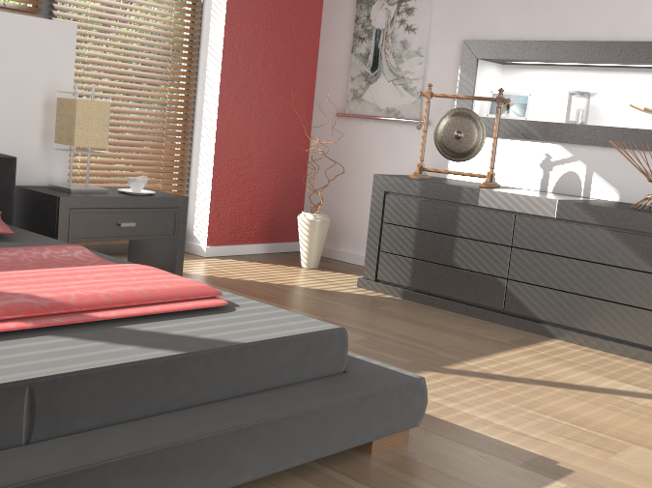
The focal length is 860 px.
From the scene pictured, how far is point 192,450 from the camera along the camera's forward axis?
5.71ft

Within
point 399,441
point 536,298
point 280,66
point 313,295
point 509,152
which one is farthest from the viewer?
point 280,66

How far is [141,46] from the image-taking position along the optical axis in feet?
15.4

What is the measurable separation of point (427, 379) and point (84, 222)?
1.72m

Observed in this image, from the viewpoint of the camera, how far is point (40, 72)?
3.97 metres

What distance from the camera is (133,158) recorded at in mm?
4835

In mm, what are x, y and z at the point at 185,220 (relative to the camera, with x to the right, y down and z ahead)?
(-689, -114, 4188)

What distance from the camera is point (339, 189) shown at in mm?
5384

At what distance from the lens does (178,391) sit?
188cm

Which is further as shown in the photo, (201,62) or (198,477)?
(201,62)

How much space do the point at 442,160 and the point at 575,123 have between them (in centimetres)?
77

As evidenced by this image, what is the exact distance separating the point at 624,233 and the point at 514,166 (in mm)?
1057

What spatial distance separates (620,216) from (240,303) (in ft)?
6.21

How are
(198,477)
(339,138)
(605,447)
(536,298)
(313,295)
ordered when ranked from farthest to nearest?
(339,138), (313,295), (536,298), (605,447), (198,477)

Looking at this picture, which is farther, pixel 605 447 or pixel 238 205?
pixel 238 205

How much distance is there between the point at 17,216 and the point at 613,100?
3.01 metres

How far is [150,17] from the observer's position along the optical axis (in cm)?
469

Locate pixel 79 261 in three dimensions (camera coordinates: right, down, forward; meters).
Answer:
(-0.78, 0.05, 2.70)

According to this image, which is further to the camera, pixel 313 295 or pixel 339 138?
pixel 339 138

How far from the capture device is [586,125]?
4249 millimetres

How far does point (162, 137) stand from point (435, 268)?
5.83 ft

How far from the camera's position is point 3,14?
3796 mm

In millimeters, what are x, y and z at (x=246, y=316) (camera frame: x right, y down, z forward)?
(-214, 194, 2300)
